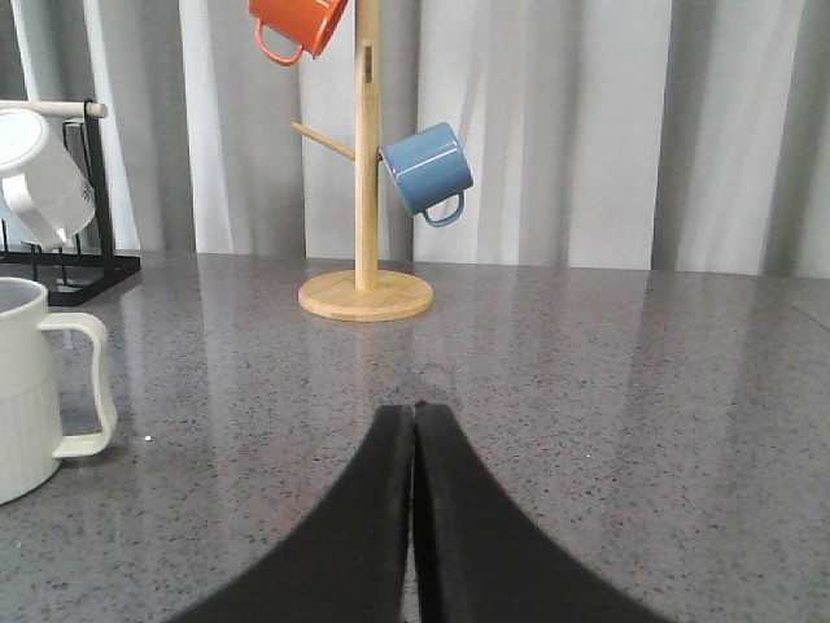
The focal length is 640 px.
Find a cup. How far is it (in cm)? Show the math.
Pixel: (428, 168)
Edges: (399, 192), (467, 164)
Apparent size = √((467 - 399)² + (192 - 164)²) = 74 px
Physical size ≈ 6.7 cm
Depth = focal length · physical size / apparent size = 640 · 6.7 / 74 = 57.9 cm
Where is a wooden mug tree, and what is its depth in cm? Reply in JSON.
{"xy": [361, 295], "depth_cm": 60.7}
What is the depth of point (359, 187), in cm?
58.9
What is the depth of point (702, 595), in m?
0.273
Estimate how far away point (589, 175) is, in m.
0.721
